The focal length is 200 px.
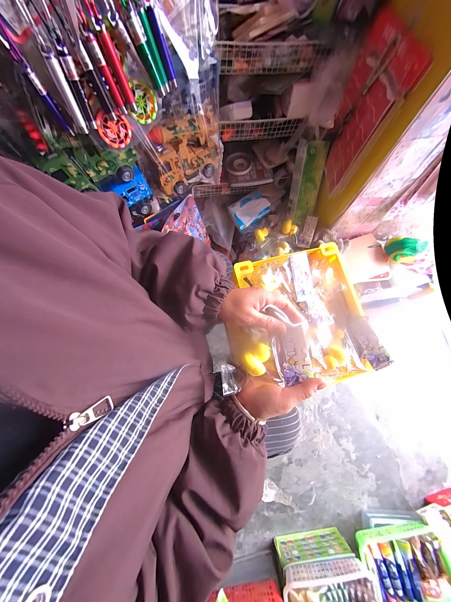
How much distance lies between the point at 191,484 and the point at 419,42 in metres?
0.694

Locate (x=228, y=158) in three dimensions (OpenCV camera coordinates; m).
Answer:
(0.012, -0.430, 0.603)

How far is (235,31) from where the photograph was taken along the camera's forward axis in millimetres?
367

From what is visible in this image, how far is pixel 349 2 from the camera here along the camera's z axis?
19.57 inches

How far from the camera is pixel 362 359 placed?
38.4cm

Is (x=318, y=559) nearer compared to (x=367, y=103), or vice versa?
(x=367, y=103)

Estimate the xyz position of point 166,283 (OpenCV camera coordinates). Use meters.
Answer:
(-0.081, -0.024, 0.275)

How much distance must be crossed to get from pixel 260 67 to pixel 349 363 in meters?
0.626

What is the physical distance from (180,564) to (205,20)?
2.179 feet

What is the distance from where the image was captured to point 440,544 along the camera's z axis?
57.9cm

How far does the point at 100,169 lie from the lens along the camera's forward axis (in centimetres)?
33.7

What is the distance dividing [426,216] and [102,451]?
86.2 centimetres

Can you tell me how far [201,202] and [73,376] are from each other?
0.671 metres

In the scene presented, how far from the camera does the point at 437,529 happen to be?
0.597 meters

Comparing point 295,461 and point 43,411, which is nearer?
point 43,411

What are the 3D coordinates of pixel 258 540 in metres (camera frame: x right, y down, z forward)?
(0.122, 0.856, 0.687)

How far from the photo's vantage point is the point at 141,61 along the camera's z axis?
9.38 inches

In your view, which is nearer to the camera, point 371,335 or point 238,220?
point 371,335

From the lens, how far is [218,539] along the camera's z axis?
0.222 meters

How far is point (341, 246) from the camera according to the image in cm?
58.9

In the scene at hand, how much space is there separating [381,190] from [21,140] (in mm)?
667

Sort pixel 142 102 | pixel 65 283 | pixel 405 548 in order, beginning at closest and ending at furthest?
pixel 65 283 < pixel 142 102 < pixel 405 548

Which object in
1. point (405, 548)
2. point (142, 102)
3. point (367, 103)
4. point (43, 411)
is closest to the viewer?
point (43, 411)
